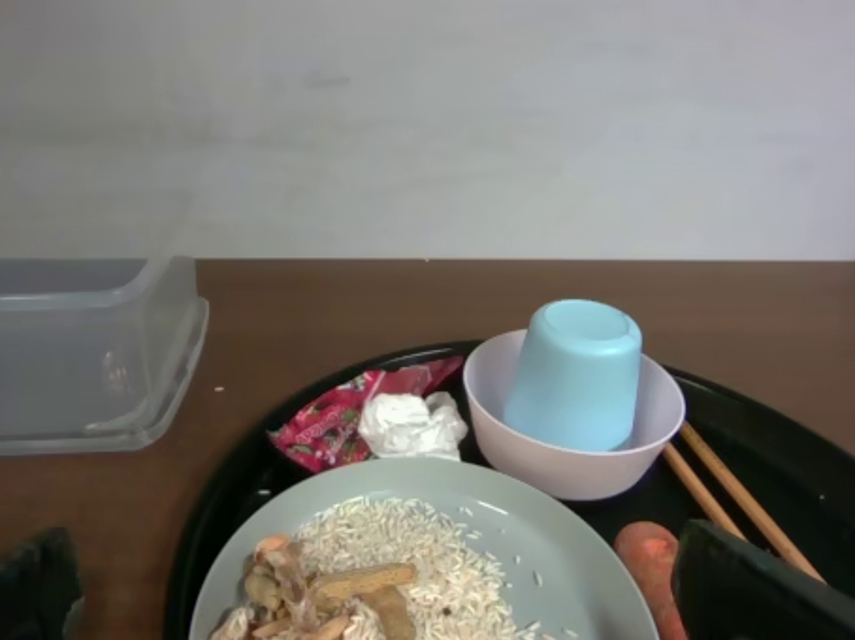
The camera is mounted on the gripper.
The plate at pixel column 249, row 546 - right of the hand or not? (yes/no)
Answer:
No
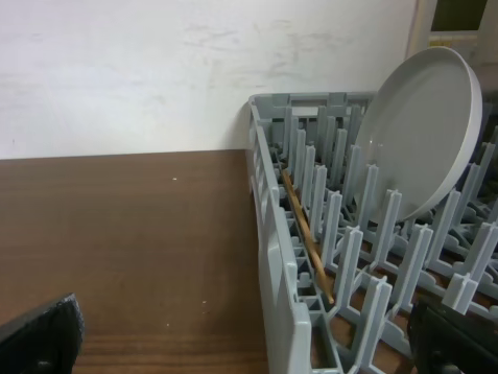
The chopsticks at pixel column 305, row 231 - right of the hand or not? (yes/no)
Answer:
Yes
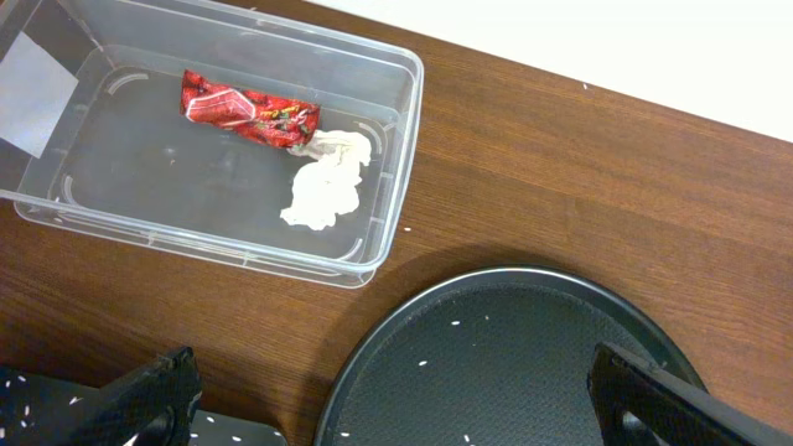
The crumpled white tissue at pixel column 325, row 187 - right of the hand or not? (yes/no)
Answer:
No
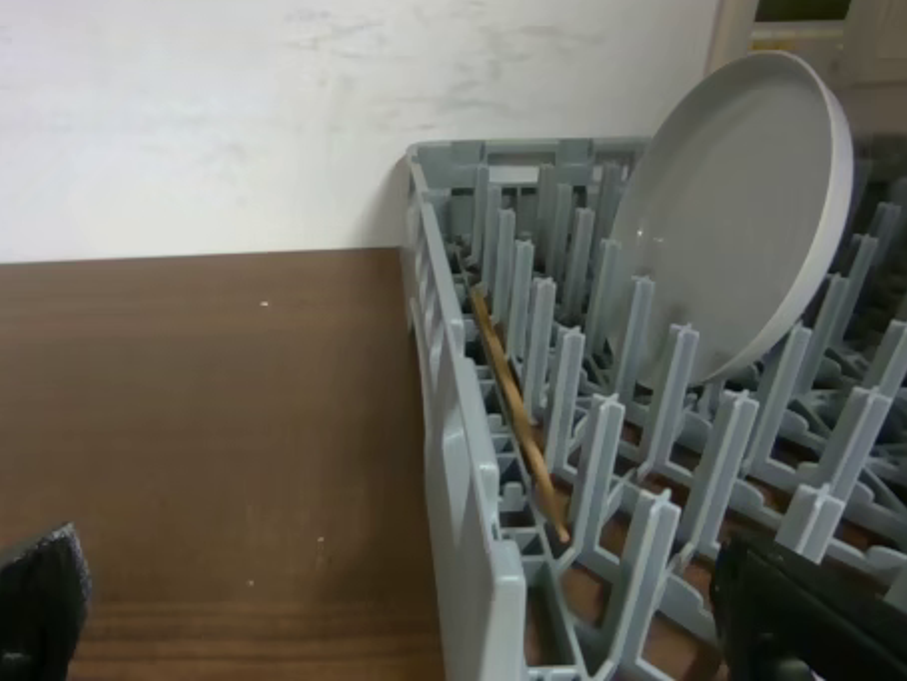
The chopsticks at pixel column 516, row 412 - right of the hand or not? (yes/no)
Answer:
Yes
